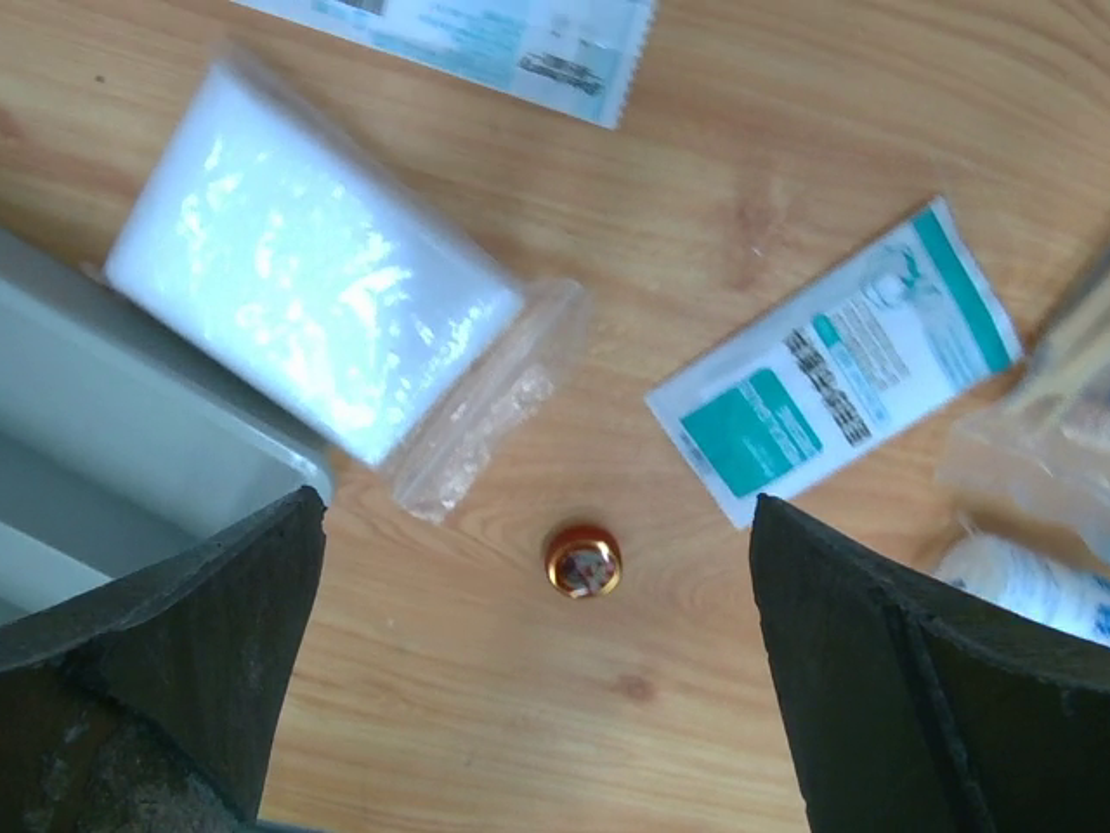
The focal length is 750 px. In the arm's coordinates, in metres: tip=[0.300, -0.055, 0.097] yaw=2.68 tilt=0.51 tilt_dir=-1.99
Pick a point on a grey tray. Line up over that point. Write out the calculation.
Grey tray: at (26, 443)
Where the gripper would land: (539, 374)
Gap right in the image ~ -0.166 m
Gap up in the image ~ -0.026 m
Image right, in the arm's axes = (cos(yaw), sin(yaw)) = (cos(2.68), sin(2.68)) = (-0.895, 0.445)
Image up, in the arm's axes = (-sin(yaw), cos(yaw)) = (-0.445, -0.895)
Move = gap right * image right + gap up * image up = -0.166 * (-0.895, 0.445) + (-0.026) * (-0.445, -0.895) = (0.160, -0.051) m
New position = tip + move = (0.300, -0.055) + (0.160, -0.051) = (0.460, -0.106) m
Length of the move = sqrt(0.160**2 + (-0.051)**2) = 0.168 m
Lined up to begin with (within 0.02 m)? 0.168 >= 0.02, so no
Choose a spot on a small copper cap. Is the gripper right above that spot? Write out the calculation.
Small copper cap: at (583, 556)
Where the gripper would land: (539, 374)
Gap right in the image ~ 0.016 m
Gap up in the image ~ -0.062 m
Image right, in the arm's axes = (cos(yaw), sin(yaw)) = (cos(2.68), sin(2.68)) = (-0.895, 0.445)
Image up, in the arm's axes = (-sin(yaw), cos(yaw)) = (-0.445, -0.895)
Move = gap right * image right + gap up * image up = 0.016 * (-0.895, 0.445) + (-0.062) * (-0.445, -0.895) = (0.013, 0.063) m
New position = tip + move = (0.300, -0.055) + (0.013, 0.063) = (0.313, 0.008) m
Length of the move = sqrt(0.013**2 + 0.063**2) = 0.064 m
Lined up (within 0.02 m)? 0.064 >= 0.02, so no
